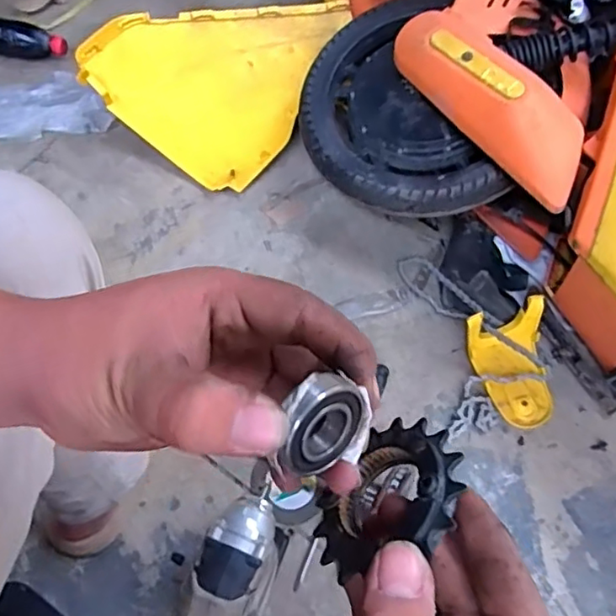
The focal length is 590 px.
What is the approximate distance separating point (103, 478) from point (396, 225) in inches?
23.31

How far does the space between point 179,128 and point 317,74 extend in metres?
0.249

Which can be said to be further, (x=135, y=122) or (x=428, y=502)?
(x=135, y=122)

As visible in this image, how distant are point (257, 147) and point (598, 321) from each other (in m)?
0.593

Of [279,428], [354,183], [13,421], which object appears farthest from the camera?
[354,183]

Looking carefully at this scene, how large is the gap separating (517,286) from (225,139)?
1.761ft

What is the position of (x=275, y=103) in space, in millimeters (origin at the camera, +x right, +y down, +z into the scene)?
(-55, -349, 1007)

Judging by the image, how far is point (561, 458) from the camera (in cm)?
80.6

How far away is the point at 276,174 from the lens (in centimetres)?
98.9

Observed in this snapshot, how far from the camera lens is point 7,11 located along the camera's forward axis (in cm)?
114.5

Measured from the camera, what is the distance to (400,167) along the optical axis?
2.852 feet

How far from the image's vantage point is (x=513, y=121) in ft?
2.399

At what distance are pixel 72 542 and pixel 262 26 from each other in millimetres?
853

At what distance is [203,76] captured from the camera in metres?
1.012

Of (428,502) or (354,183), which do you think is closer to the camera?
(428,502)

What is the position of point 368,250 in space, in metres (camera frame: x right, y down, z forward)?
(0.097, -0.093, 0.955)

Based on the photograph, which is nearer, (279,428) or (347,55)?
(279,428)

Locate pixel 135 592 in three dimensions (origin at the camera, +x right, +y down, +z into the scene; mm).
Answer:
(-211, 347, 721)

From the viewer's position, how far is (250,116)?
100.8 cm

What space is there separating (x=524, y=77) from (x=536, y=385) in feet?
1.338

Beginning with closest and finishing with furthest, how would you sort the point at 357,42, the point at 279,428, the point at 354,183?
the point at 279,428 < the point at 354,183 < the point at 357,42

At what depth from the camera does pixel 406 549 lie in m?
0.188

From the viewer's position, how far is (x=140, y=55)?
0.984m
